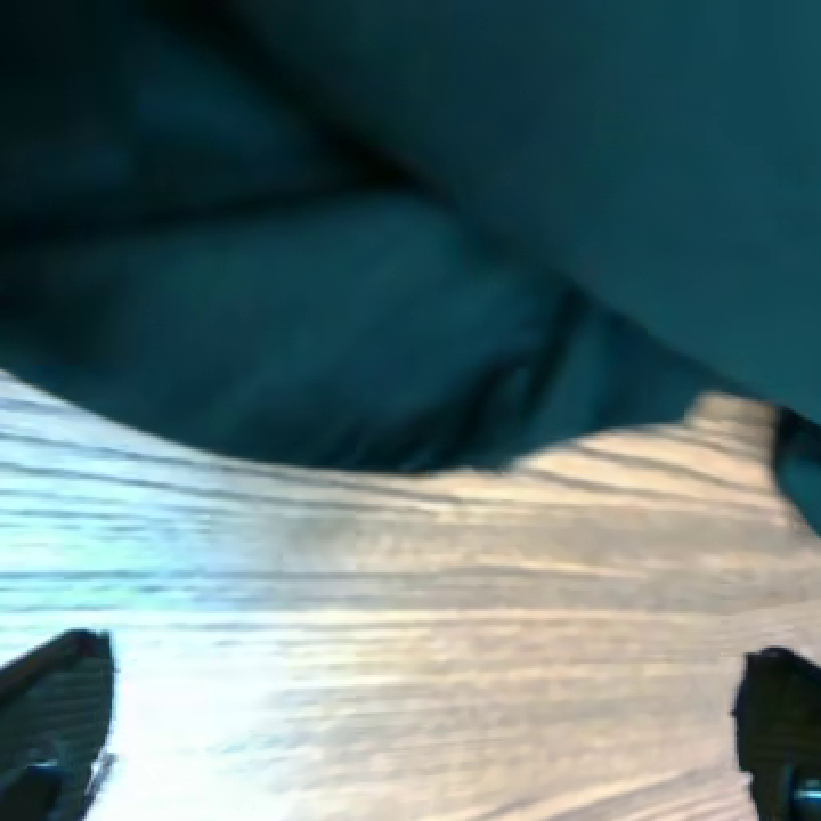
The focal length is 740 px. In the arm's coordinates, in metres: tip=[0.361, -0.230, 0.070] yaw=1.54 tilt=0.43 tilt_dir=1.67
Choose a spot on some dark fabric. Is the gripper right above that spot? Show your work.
Dark fabric: at (361, 236)
Where the gripper would land: (285, 450)
Error right in the image: about 0.017 m
Error up in the image: about 0.044 m
Image right, in the arm's axes = (cos(yaw), sin(yaw)) = (cos(1.54), sin(1.54)) = (0.031, 1.000)
Image up, in the arm's axes = (-sin(yaw), cos(yaw)) = (-1.000, 0.031)
Move = error right * image right + error up * image up = 0.017 * (0.031, 1.000) + 0.044 * (-1.000, 0.031) = (-0.043, 0.018) m
Goal = tip + move = (0.361, -0.230) + (-0.043, 0.018) = (0.318, -0.212) m
Distance to move = sqrt((-0.043)^2 + 0.018^2) = 0.047 m
Lined up (within 0.02 m)? 0.047 >= 0.02, so no
